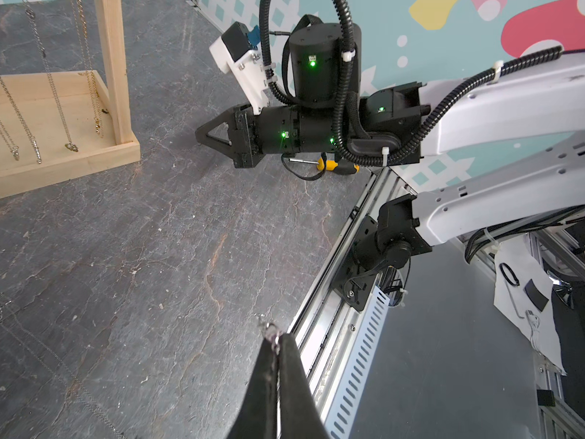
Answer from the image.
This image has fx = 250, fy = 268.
Judge whether point <427, 88> lies more than 60 cm away from the camera.
(a) Yes
(b) No
-> (b) No
Which of these two is further from the camera: point <235, 178>, point <177, 395>?
(a) point <235, 178>
(b) point <177, 395>
-> (a) point <235, 178>
Looking at this photo, what's the depth of point <177, 127>?
(a) 29.7 cm
(b) 20.2 cm
(c) 43.6 cm
(d) 63.9 cm
-> (c) 43.6 cm
